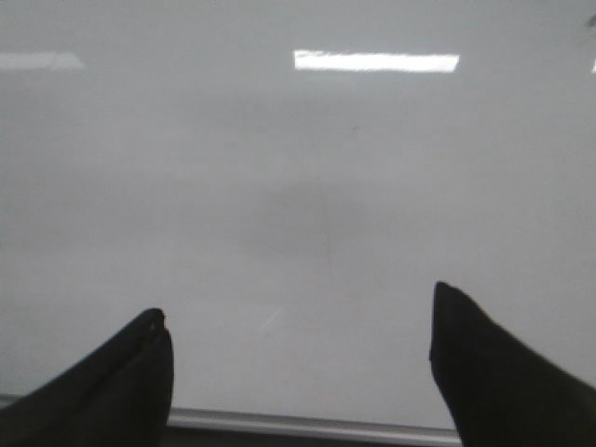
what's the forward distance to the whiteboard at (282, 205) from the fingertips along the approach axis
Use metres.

0.209 m.

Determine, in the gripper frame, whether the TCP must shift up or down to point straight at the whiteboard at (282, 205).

Down.

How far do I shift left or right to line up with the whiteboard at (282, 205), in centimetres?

Left: 1.3 cm.

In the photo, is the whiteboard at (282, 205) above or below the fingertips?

Above.

